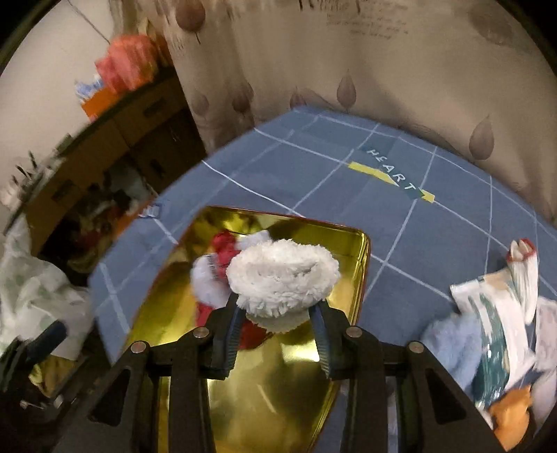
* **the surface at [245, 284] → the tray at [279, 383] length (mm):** 112
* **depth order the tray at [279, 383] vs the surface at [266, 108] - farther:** surface at [266, 108]
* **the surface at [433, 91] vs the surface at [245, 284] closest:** surface at [245, 284]
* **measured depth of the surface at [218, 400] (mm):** 146
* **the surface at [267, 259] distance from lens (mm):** 108
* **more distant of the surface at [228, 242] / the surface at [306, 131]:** surface at [306, 131]
